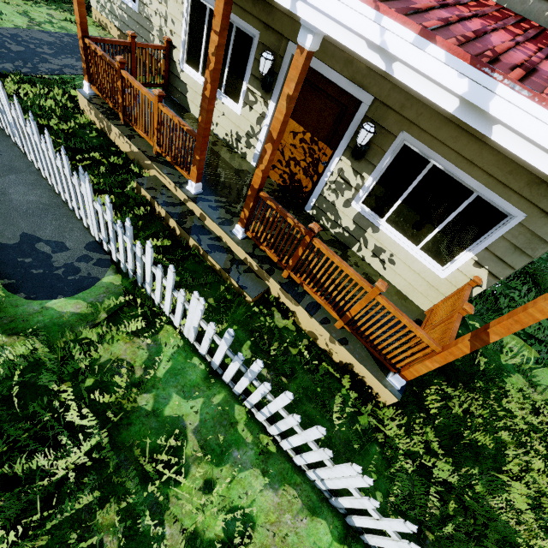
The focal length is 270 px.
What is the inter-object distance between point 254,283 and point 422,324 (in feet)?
9.48

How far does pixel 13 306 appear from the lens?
3275 mm

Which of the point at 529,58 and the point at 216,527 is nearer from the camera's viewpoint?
the point at 529,58

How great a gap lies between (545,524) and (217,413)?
458cm

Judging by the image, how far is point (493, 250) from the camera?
155 inches

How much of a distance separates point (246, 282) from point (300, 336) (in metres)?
1.18

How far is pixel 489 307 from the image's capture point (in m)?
6.08

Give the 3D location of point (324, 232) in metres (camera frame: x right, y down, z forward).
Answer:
(1.01, -0.82, 5.44)

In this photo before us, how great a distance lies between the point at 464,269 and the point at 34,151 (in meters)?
7.00

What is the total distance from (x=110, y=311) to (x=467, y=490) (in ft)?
17.4

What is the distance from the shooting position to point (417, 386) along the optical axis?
14.5 ft

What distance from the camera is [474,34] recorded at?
211 centimetres

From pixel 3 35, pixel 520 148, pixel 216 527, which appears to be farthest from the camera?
pixel 3 35

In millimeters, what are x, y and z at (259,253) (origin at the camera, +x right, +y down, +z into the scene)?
(-243, -326, 4438)

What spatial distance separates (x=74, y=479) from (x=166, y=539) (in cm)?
102

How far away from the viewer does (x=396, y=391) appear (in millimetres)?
3746

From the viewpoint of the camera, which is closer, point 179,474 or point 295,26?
point 179,474

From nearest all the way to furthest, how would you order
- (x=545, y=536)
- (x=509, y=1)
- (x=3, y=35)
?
(x=509, y=1) → (x=545, y=536) → (x=3, y=35)

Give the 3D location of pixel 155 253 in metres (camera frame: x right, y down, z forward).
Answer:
(-1.88, -0.33, 4.35)

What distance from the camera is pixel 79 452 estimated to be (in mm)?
2586

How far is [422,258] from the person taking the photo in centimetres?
462

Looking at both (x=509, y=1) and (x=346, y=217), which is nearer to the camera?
(x=509, y=1)

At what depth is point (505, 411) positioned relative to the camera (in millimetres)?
4688
